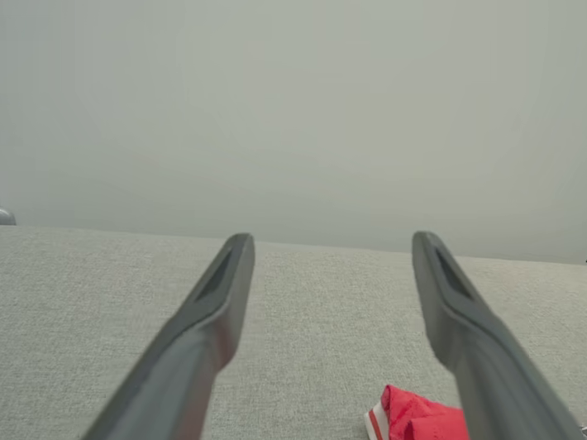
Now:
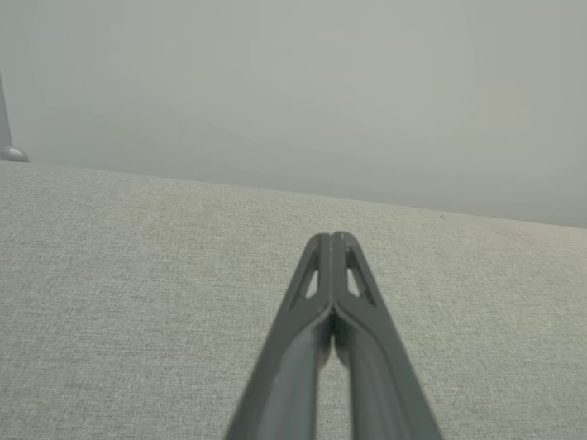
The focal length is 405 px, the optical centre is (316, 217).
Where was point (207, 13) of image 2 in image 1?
[190, 80]
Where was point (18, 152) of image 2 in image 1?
[5, 212]
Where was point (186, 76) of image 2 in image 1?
[171, 136]
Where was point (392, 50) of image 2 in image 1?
[361, 108]
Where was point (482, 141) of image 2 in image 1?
[448, 184]
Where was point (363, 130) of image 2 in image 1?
[338, 179]
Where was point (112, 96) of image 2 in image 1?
[99, 156]
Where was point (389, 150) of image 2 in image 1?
[364, 197]
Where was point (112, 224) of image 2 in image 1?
[108, 284]
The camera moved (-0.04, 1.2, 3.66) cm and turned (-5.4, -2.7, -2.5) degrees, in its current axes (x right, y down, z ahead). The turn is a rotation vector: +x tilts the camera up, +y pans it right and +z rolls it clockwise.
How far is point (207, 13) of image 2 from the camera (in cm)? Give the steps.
Match in image 1: (190, 80)
Lens distortion: small
Corrected for the turn = (190, 80) rotated by (5.4, 2.7, 2.5) degrees = (213, 33)
Parallax in y = 33 - 13 = 20 px
Pixels from centre = 33 - 217 = -184 px
Depth = (focal length * move down - pixels from centre * move ahead) / parallax = (405 * 1.2 - (-184) * 3.66) / 20 = (486 - (-673.44)) / 20 = 1159.44 / 20 = 58.0 cm
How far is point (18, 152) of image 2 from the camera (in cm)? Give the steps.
Match in image 1: (5, 212)
Lens distortion: too large to triangulate
Depth by eye: about 67.1 cm
